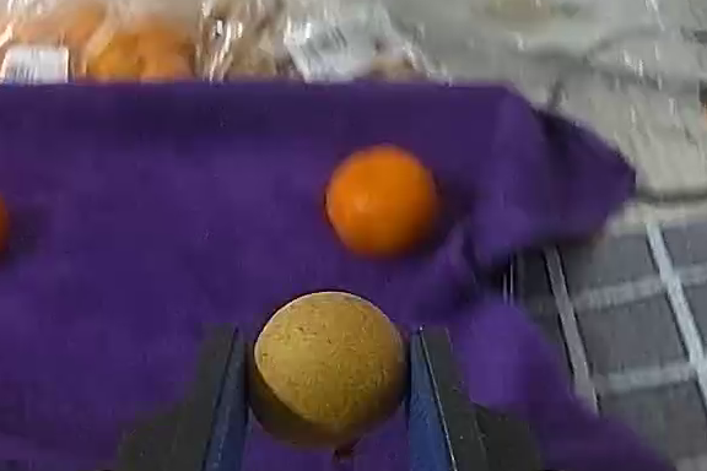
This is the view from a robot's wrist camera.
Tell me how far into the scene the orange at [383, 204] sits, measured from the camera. The orange at [383, 204] lies at roughly 27.7 centimeters from the camera.
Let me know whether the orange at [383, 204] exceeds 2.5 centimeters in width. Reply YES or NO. YES.
